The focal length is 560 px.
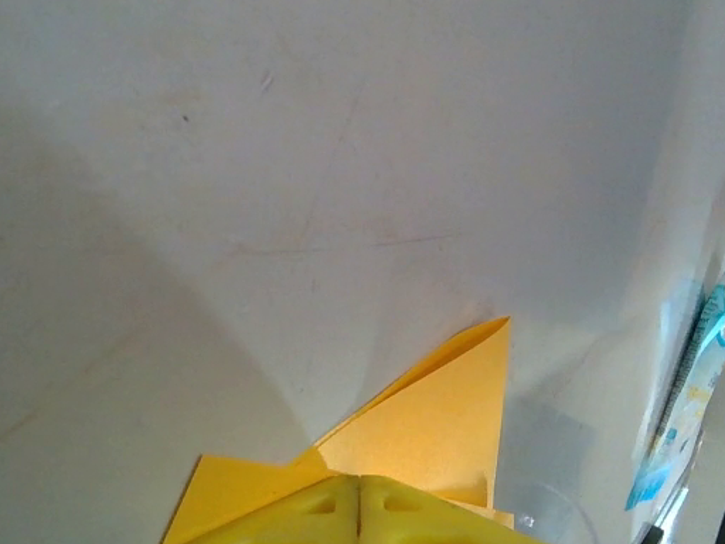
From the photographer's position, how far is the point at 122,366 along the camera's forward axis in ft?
0.182

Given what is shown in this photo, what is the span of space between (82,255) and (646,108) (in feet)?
0.550

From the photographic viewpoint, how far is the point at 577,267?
0.154m

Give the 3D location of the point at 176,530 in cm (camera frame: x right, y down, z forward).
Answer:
(-2.3, 3.2, 6.6)

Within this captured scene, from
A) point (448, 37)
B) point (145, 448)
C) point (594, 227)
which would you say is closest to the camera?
point (145, 448)

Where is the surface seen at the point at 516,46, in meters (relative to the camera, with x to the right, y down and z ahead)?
(0.027, -0.040, 0.101)

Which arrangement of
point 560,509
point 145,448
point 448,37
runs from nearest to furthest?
point 145,448 → point 448,37 → point 560,509

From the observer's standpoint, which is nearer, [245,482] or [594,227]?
[245,482]

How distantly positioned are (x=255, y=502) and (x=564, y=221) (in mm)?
102

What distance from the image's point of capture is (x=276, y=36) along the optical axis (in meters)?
0.061

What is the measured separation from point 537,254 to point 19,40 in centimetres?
11.2

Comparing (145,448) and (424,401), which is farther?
(424,401)

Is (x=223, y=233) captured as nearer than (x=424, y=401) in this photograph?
Yes

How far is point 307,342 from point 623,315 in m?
0.169

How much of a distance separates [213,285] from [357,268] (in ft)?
0.082

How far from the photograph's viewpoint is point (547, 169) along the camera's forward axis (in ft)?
0.406

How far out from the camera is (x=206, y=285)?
2.41 inches

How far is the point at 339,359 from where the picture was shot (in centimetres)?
8.3

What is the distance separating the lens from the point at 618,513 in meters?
0.317

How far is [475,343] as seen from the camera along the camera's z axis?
0.382 feet

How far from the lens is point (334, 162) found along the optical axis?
7.3 centimetres

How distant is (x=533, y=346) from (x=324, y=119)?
97 millimetres

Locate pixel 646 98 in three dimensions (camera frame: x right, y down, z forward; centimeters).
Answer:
(8.3, -5.0, 16.5)
